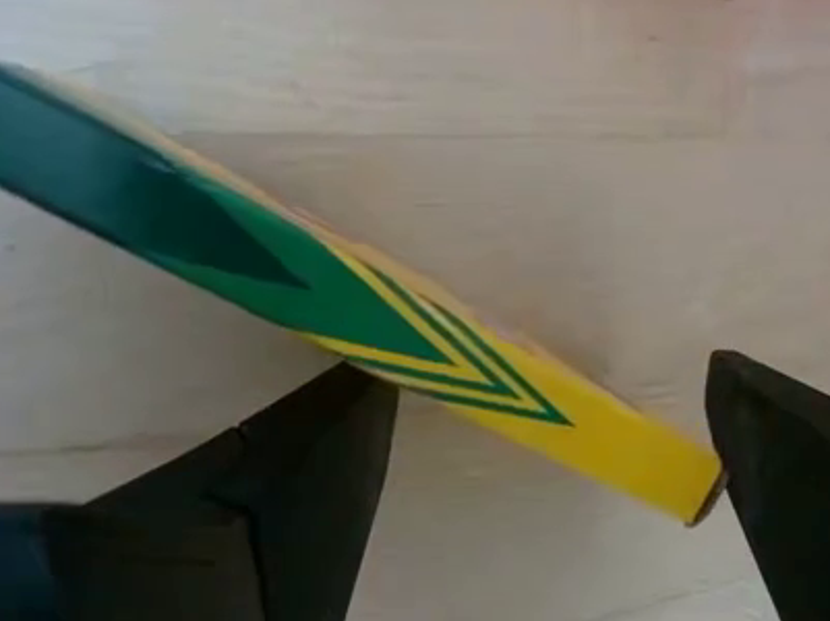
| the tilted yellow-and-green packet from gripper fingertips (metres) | 0.048 |
